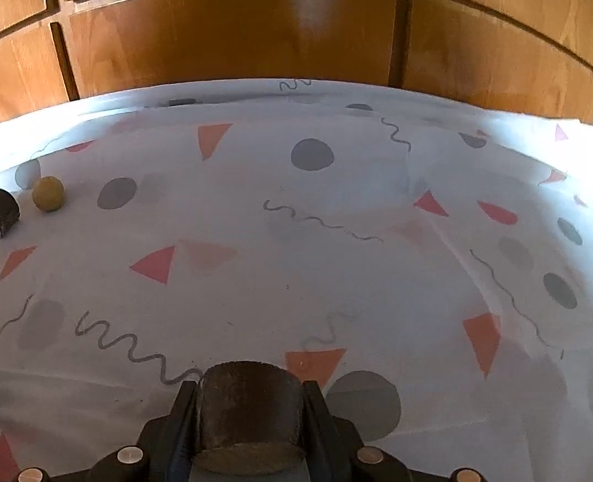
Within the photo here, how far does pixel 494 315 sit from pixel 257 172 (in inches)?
6.63

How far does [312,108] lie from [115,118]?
203 mm

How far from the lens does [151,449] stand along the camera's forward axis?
69 mm

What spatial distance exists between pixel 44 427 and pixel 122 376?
0.04 m

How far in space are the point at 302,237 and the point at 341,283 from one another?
0.04 metres

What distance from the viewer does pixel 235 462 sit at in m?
0.08

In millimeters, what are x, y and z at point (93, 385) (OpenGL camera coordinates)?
(-81, -56, -108)

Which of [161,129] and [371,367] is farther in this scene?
[161,129]

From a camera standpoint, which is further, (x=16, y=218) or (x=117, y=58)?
(x=117, y=58)

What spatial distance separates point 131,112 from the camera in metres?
0.31

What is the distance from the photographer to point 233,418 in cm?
8.2

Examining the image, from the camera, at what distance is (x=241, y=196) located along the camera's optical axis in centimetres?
20.7

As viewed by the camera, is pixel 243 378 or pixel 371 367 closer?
pixel 243 378

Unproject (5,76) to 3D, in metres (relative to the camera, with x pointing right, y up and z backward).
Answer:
(-0.358, 0.243, -0.281)

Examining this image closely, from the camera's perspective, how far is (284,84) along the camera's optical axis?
13.25 inches

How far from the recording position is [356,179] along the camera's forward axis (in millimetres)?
224

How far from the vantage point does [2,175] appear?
8.55 inches

